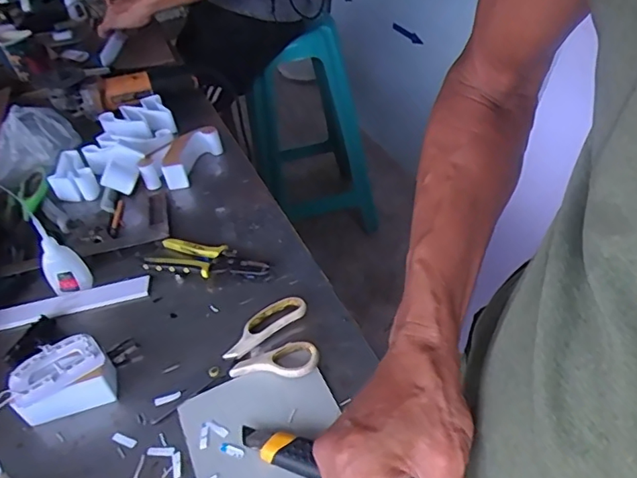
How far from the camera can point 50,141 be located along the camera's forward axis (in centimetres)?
86.8

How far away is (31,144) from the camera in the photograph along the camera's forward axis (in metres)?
0.837

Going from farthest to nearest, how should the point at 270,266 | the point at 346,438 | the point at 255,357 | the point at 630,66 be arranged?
the point at 270,266 > the point at 255,357 > the point at 346,438 > the point at 630,66

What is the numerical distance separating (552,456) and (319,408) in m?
0.308

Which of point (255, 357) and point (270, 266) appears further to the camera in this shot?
point (270, 266)

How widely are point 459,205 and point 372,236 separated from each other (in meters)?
1.508

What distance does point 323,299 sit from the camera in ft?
2.015

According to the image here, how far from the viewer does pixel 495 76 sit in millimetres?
371

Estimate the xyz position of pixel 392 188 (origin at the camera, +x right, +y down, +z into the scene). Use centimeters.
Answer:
(28.1, -19.0, 198.3)

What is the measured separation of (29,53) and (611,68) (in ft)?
3.747

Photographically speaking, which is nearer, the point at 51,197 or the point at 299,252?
the point at 299,252

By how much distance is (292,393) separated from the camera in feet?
1.697

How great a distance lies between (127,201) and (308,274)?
0.325m

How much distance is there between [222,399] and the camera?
0.526 metres

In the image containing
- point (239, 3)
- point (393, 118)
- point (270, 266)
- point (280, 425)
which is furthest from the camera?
point (393, 118)

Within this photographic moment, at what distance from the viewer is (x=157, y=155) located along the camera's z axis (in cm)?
82.7

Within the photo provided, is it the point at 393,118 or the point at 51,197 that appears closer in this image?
the point at 51,197

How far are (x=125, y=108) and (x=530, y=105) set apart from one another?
74.1 centimetres

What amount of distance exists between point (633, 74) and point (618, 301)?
0.095 meters

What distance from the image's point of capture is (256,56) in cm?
137.9

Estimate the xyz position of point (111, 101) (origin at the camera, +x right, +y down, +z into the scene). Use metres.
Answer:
(-0.375, -0.250, 0.989)

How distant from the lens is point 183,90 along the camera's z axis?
1.046 metres

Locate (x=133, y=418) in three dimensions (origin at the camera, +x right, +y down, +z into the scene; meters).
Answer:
(-0.180, 0.176, 0.531)
